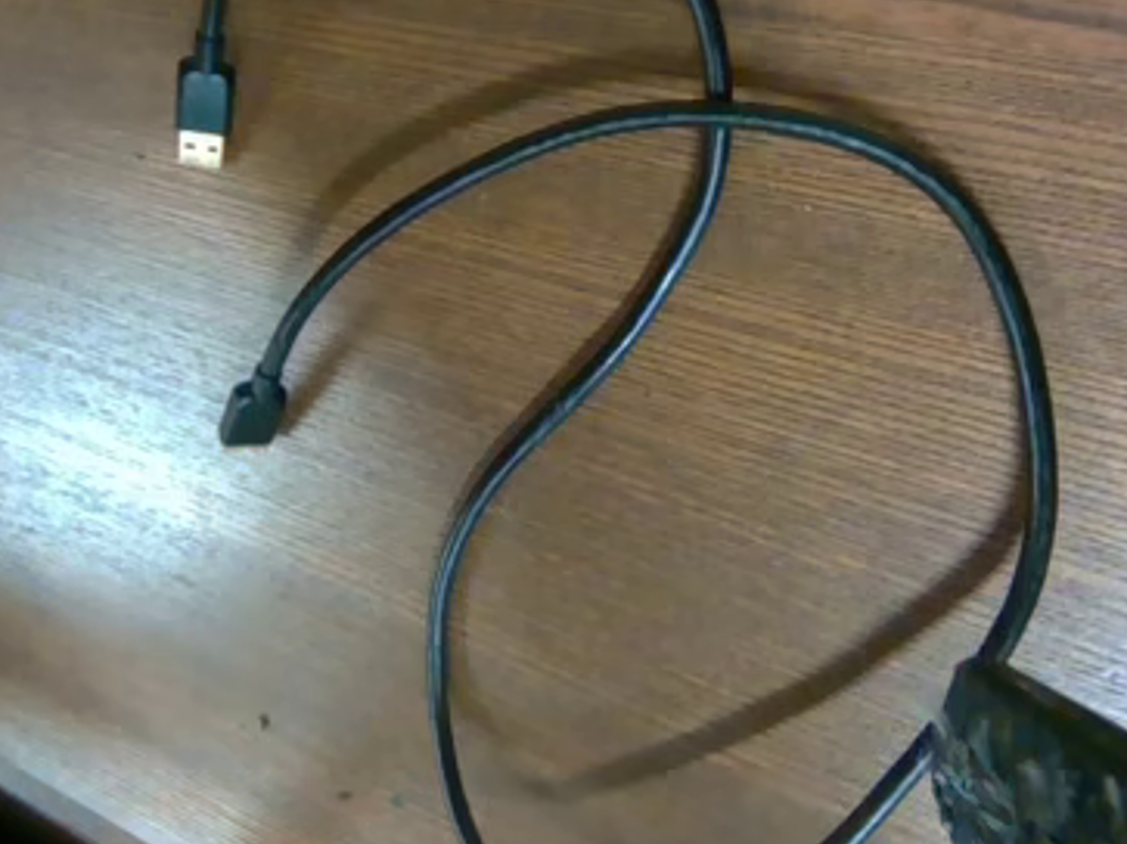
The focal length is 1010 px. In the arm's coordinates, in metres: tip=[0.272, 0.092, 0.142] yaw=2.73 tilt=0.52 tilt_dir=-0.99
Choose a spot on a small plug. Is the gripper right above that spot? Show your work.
Small plug: at (203, 82)
Where the gripper would land: (754, 392)
Gap right in the picture ≈ -0.149 m
Gap up in the picture ≈ 0.074 m
Picture right, in the arm's axes = (cos(yaw), sin(yaw)) = (cos(2.73), sin(2.73)) = (-0.916, 0.400)
Picture up, in the arm's axes = (-sin(yaw), cos(yaw)) = (-0.400, -0.916)
Move = gap right * picture right + gap up * picture up = -0.149 * (-0.916, 0.400) + 0.074 * (-0.400, -0.916) = (0.107, -0.127) m
Goal = tip + move = (0.272, 0.092) + (0.107, -0.127) = (0.379, -0.035) m
Distance to move = sqrt(0.107^2 + (-0.127)^2) = 0.166 m
Lined up (within 0.02 m)? 0.166 >= 0.02, so no
